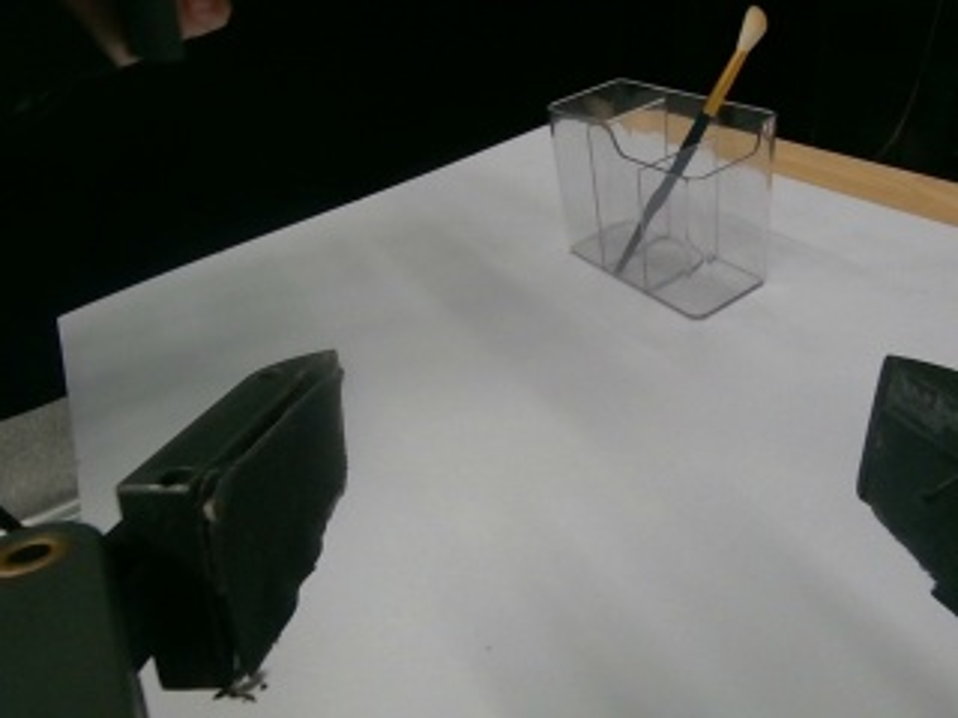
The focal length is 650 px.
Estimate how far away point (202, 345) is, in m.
0.43
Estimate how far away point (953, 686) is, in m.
0.20
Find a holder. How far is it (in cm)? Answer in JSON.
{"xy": [669, 201], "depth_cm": 33.6}
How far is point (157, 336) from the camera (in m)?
0.45
